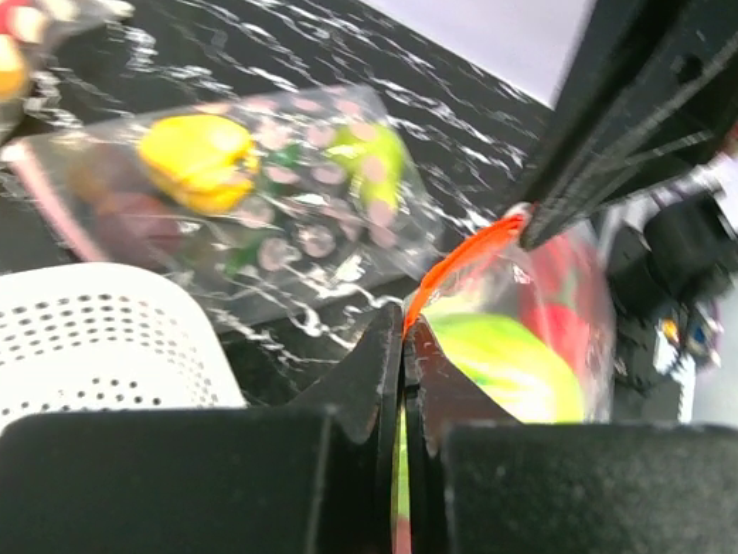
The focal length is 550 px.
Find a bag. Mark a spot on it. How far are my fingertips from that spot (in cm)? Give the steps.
Where the fingertips would meet: pixel (404, 326), depth ~ 14.9 cm
Bag: pixel (275, 203), depth ~ 44.1 cm
Forward = object depth - fingertip depth = 44.1 - 14.9 = 29.2 cm
Right of the fingertips ~ -10.7 cm
Down from the fingertips ~ -6.0 cm
Straight-line distance = sqrt(forward**2 + right**2 + down**2) = sqrt(29.2**2 + (-10.7)**2 + (-6.0)**2) = 31.7 cm
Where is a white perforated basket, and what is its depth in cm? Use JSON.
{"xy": [80, 335], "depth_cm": 37.4}
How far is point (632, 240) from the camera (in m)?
0.614
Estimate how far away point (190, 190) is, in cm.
43.5
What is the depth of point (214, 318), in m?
0.438
